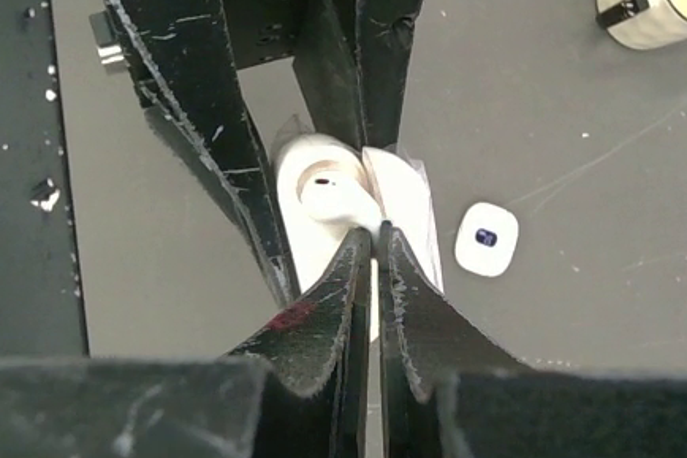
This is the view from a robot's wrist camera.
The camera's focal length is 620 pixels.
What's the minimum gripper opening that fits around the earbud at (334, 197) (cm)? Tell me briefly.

Just about 1.2 centimetres.

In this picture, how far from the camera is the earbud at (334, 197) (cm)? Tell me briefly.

I'd say 15.9 centimetres.

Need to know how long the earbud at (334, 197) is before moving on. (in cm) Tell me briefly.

I'd put the earbud at (334, 197) at 2.1 centimetres.

